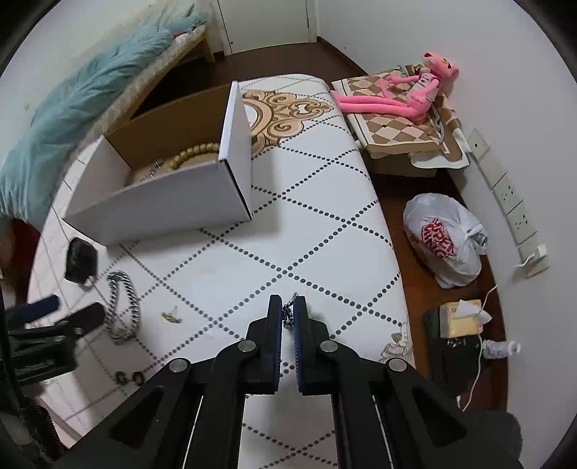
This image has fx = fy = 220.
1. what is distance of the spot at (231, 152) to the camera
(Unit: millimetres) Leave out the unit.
128
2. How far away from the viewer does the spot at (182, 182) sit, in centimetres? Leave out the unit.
12.7
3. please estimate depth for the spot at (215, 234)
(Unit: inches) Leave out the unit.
7.1
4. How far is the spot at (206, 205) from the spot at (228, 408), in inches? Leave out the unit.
5.4
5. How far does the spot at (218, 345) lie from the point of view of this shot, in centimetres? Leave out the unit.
14.3
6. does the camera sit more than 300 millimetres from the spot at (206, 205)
No
